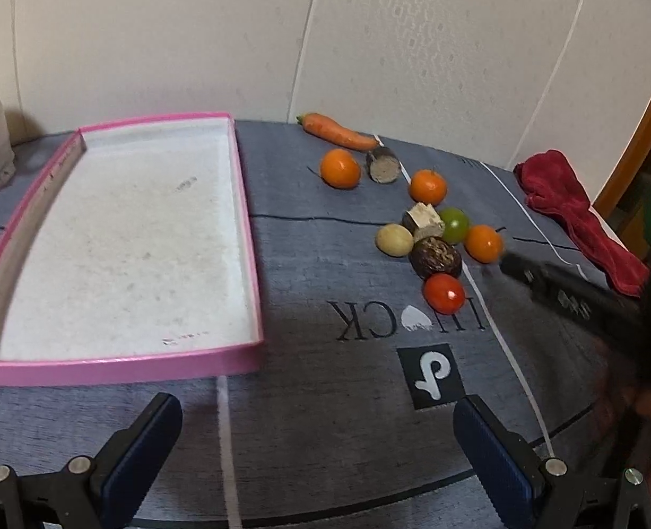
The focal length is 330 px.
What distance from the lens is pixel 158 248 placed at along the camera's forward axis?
0.211 m

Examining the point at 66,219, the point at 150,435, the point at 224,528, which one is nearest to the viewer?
the point at 150,435

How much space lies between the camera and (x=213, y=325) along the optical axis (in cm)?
17.8

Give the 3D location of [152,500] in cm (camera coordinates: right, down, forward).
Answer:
(-7.9, 10.4, 10.3)

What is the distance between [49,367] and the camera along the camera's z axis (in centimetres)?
10.8

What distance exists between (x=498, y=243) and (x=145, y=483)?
0.306 metres

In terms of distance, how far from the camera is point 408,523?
0.119 metres

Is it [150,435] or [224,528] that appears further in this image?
[224,528]

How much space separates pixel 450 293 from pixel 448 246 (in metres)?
0.050

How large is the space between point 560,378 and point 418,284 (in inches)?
5.92

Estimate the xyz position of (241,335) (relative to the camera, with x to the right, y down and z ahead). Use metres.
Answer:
(-0.048, 0.040, 0.178)

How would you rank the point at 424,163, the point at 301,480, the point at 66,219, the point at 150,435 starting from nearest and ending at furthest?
the point at 150,435
the point at 301,480
the point at 66,219
the point at 424,163

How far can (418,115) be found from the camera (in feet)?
1.410

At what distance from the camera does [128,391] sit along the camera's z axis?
0.451ft

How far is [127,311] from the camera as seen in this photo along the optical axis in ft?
0.557

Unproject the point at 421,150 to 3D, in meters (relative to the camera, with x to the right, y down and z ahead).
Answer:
(0.141, -0.171, 0.448)

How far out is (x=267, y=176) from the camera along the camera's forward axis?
0.301 metres

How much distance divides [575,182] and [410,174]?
33.0 cm

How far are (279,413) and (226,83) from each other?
14.91 inches

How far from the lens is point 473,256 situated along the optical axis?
28.4cm

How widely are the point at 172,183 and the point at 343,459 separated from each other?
10.27 inches

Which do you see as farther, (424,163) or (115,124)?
(424,163)

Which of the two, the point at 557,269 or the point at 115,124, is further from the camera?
the point at 115,124
